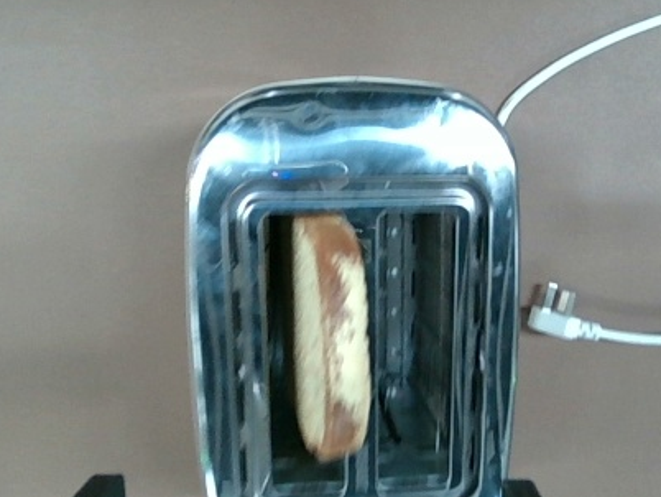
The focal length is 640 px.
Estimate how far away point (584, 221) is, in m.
0.490
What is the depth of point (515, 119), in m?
0.468
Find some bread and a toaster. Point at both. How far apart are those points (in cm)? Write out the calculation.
Bread: at (332, 364), depth ≈ 25.0 cm
Toaster: at (406, 158), depth ≈ 28.4 cm
Gap in the image plane ≈ 9.2 cm
Depth gap = 28.4 - 25.0 = 3.4 cm
Total distance = √(gap in the image plane² + depth gap²) = √(9.2² + 3.4²) = 9.8 cm
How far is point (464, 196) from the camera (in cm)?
29.2
